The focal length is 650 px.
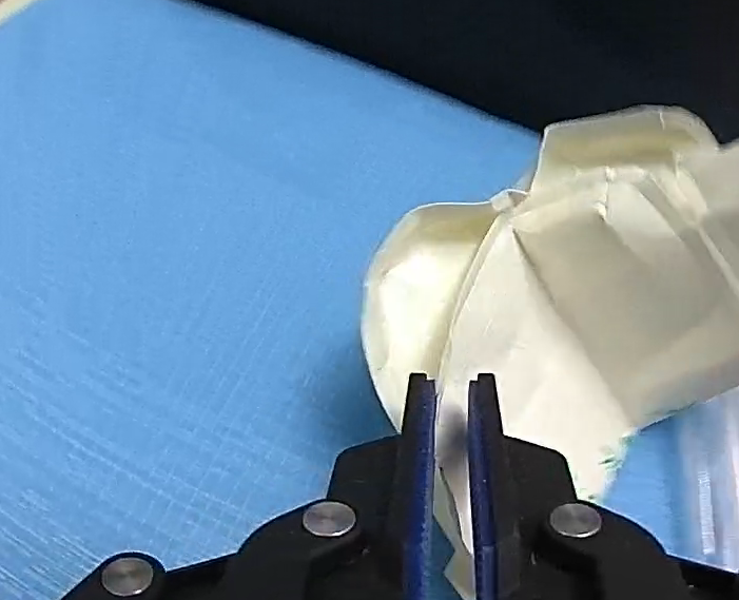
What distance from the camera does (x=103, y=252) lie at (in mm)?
182

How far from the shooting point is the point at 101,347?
0.542 ft

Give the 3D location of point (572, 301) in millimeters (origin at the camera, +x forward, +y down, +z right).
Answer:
(158, 1, 51)

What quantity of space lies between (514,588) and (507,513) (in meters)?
0.013

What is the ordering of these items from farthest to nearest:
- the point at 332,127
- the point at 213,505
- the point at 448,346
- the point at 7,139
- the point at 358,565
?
the point at 332,127, the point at 7,139, the point at 213,505, the point at 448,346, the point at 358,565

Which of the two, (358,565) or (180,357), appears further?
(180,357)

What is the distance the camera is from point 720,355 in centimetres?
15.5

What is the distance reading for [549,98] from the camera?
24.9 cm

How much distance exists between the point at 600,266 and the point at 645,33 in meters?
0.119

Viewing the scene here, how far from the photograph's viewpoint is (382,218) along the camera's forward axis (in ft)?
0.695

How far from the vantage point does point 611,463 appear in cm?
16.9

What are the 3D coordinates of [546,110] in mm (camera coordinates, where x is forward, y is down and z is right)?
(254, -78, 73)

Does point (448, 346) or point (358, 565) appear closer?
point (358, 565)

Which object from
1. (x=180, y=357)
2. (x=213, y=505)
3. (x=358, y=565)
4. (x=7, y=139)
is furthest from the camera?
(x=7, y=139)

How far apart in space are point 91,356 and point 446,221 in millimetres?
100

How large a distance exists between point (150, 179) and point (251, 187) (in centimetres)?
3.4

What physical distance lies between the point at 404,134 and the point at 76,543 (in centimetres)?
17.9

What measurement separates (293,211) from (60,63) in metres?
0.117

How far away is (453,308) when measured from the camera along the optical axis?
0.131 m

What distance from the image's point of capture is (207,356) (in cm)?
17.1

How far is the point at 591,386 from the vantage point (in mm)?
167

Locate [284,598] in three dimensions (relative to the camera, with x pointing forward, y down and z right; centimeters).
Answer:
(6.6, 3.3, -1.0)

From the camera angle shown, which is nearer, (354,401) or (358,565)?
(358,565)
